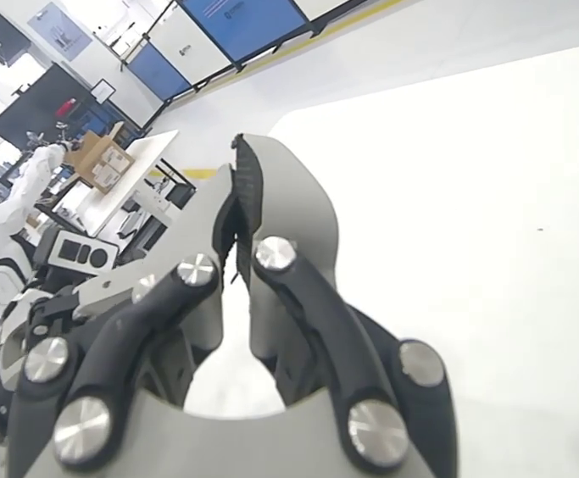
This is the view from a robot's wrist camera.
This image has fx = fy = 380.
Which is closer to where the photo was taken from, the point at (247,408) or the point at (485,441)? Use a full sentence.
Comparing the point at (247,408) with the point at (485,441), the nearer to the camera is the point at (485,441).
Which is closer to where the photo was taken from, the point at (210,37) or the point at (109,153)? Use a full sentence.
Comparing the point at (210,37) with the point at (109,153), the nearer to the camera is the point at (109,153).
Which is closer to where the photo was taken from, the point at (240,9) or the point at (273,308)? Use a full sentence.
Comparing the point at (240,9) with the point at (273,308), the nearer to the camera is the point at (273,308).
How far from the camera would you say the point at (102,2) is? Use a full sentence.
The point at (102,2) lies at roughly 4.51 m from the camera.
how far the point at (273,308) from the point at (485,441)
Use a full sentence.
The vector from the point at (273,308) to the point at (485,441) has a length of 0.25 m.
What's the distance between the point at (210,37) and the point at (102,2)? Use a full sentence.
In the real scene, the point at (210,37) and the point at (102,2) are separated by 2.20 m, point to point.
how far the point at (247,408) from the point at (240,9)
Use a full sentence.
Going straight from the point at (247,408) to the point at (240,9) covers 3.65 m.
